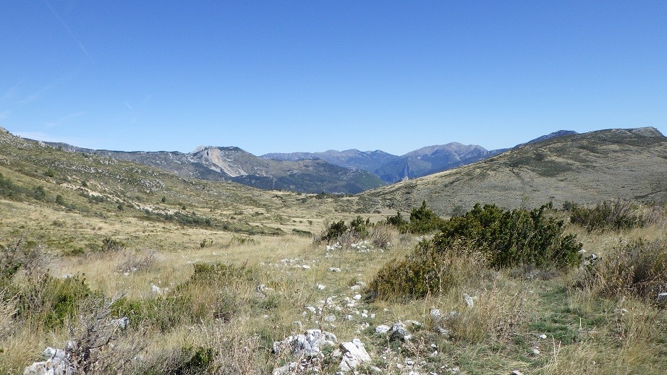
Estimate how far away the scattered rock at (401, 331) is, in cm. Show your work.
Edge pixels: (389, 334), (411, 334)
True size ≈ 25.4 cm
Size in the image = 411 - 389 = 22 px
Focal length ≈ 330 px
Distance = focal length × true size / size in the image = 330 × 25.4 / 22 = 381.0 cm
